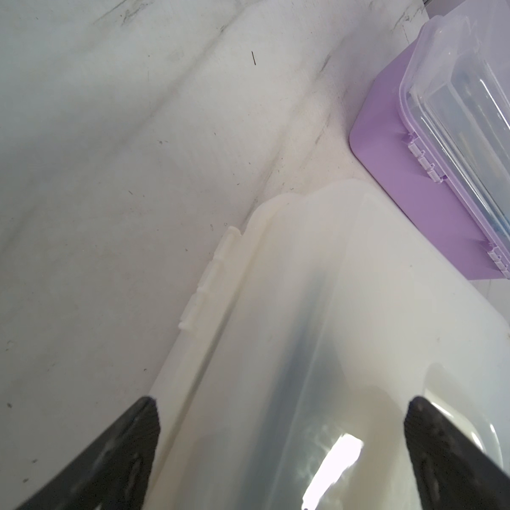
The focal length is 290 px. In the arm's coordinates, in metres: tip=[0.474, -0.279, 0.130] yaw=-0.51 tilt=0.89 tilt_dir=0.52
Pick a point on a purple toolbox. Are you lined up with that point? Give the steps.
Purple toolbox: pixel (383, 168)
Spot straight below the gripper: (249, 397)
Offset right in the image ≈ 0.170 m
Offset up in the image ≈ 0.179 m
Image right, in the arm's axes = (cos(yaw), sin(yaw)) = (cos(-0.51), sin(-0.51)) = (0.873, -0.488)
Image up, in the arm's axes = (-sin(yaw), cos(yaw)) = (0.488, 0.873)
Move = offset right · image right + offset up · image up = 0.170 · (0.873, -0.488) + 0.179 · (0.488, 0.873) = (0.236, 0.073) m
Target = tip + move = (0.474, -0.279) + (0.236, 0.073) = (0.710, -0.206) m
Distance to move = √(0.236² + 0.073²) = 0.247 m
Lined up (within 0.02 m)? 0.247 ≥ 0.02, so no
